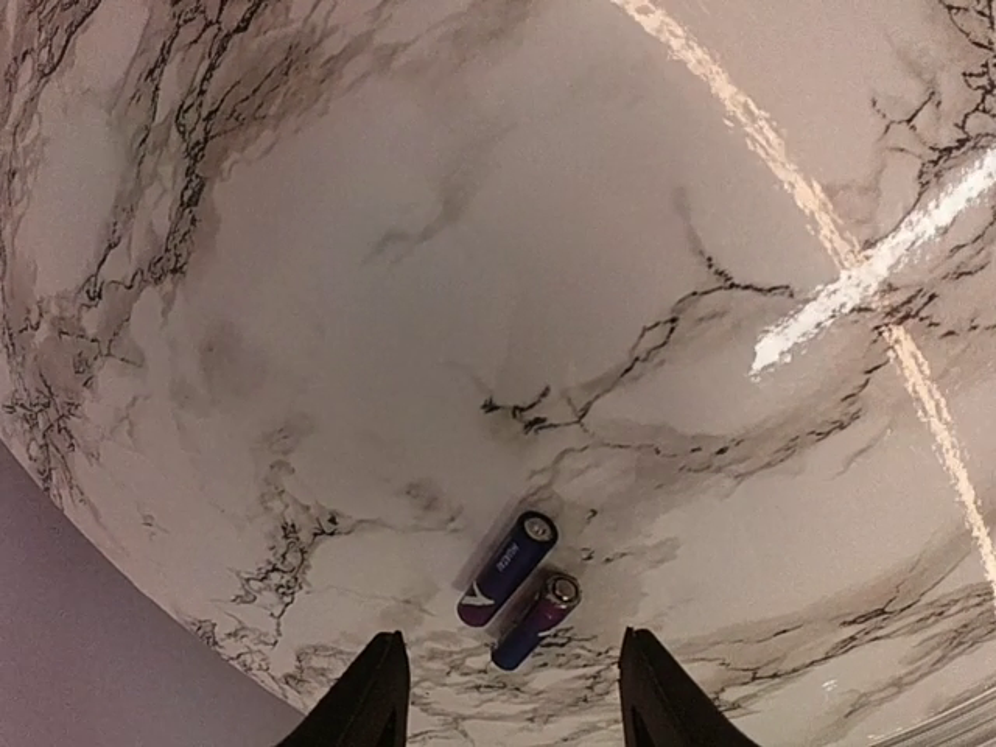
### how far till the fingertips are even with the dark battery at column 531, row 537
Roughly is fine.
3 cm

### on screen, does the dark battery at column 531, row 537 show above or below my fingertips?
above

